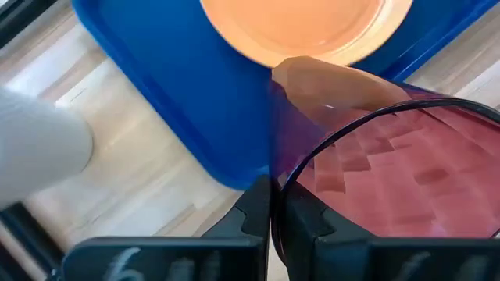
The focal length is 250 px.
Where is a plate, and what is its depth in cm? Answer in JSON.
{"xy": [332, 30], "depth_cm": 30.8}
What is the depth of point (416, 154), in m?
0.125
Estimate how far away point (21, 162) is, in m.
0.204
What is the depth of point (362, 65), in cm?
31.7
